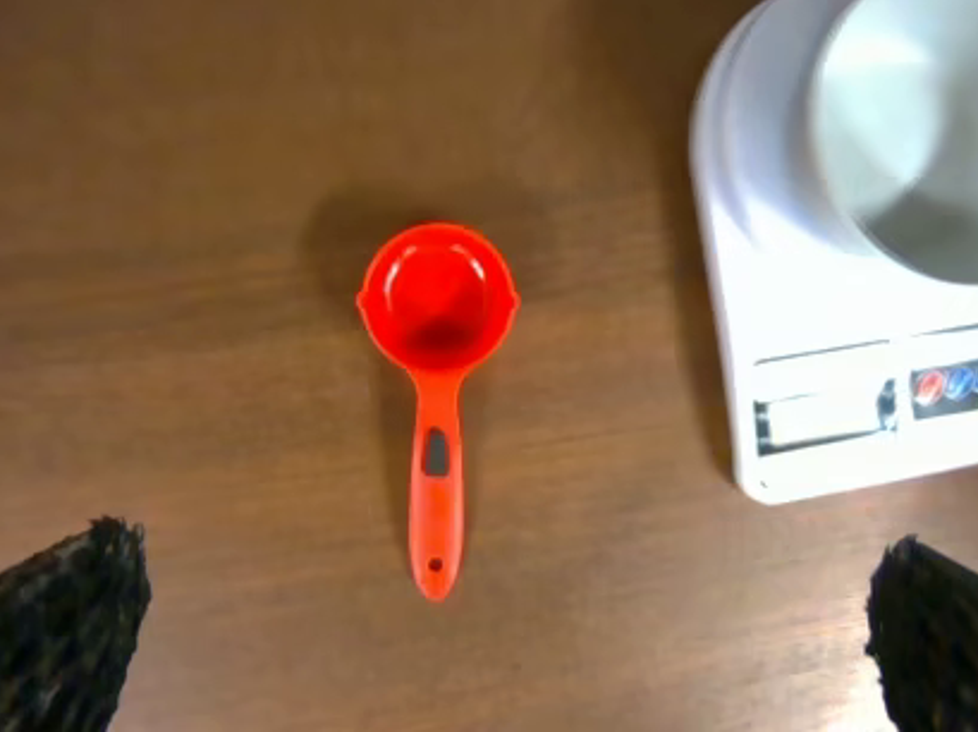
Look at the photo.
<question>Need depth of the orange measuring scoop from the camera. Use millimeters.</question>
<answer>322</answer>
<question>if the hand moves 160 millimeters straight ahead, does it still fall short of the scale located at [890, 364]
True or false?</question>
<answer>true</answer>
<question>To center the gripper on the scale, go left or right?</question>
<answer>right</answer>
